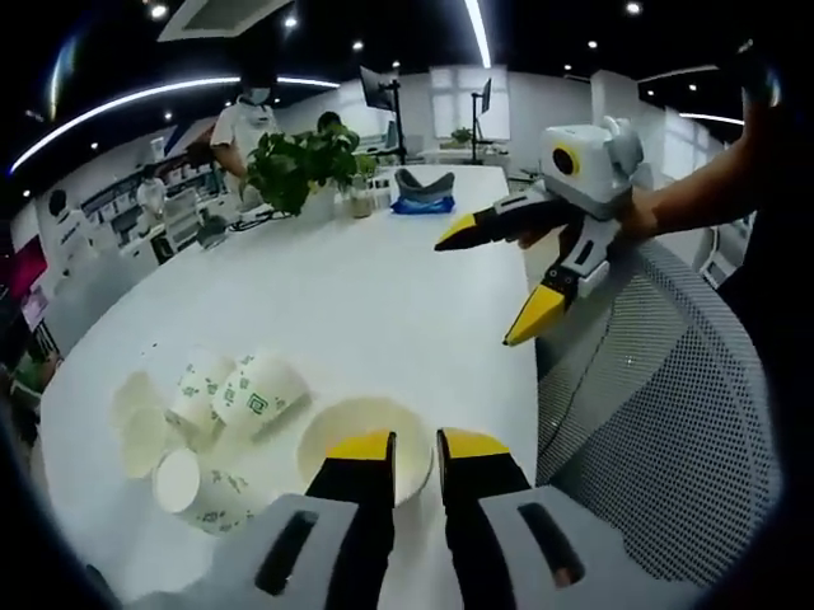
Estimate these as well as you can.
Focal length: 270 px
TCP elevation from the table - 4.3 inches
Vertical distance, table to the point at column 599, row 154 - 8.7 inches
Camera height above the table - 8.7 inches
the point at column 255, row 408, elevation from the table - 1.7 inches
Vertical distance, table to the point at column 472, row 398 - 0.0 inches
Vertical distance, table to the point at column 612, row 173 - 8.2 inches
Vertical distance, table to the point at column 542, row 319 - 4.4 inches
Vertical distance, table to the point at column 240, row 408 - 2.0 inches
